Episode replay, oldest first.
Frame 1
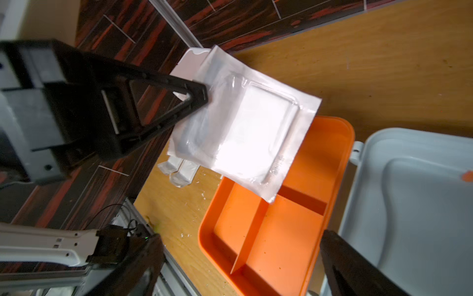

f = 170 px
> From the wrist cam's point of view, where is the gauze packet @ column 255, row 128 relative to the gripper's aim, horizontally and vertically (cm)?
1.3 cm to the right / 3.7 cm up
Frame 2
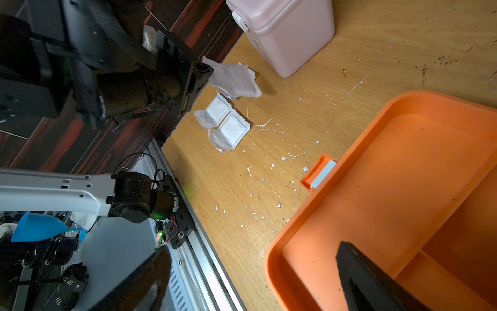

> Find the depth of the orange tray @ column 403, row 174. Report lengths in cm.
15.9 cm
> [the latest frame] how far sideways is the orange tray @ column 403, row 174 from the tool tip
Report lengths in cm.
13.8 cm to the right
